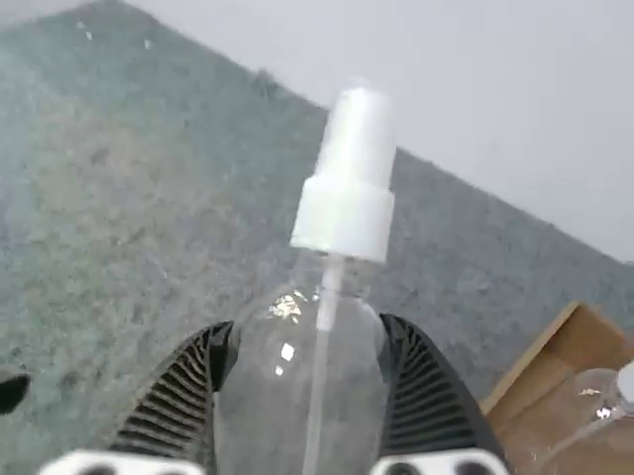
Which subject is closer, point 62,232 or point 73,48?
point 62,232

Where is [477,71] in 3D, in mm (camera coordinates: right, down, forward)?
(171, -187, 504)

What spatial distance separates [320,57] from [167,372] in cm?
54.8

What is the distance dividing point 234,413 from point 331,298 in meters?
0.038

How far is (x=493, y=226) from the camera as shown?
51.8cm

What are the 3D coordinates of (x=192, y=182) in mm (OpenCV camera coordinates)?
(-129, -54, 435)

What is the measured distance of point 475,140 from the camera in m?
0.553

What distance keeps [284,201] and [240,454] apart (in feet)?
1.119

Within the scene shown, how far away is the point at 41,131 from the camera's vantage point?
0.443 meters

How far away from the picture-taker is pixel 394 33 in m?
0.519

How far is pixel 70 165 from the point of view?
42.0 centimetres

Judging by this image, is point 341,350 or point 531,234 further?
point 531,234

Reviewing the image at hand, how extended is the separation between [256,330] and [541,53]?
0.473 metres

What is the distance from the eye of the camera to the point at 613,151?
19.06 inches

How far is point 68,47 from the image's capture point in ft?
1.802

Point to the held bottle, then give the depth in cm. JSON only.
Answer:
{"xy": [302, 395], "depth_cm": 11.0}

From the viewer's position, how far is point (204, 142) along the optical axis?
0.480m
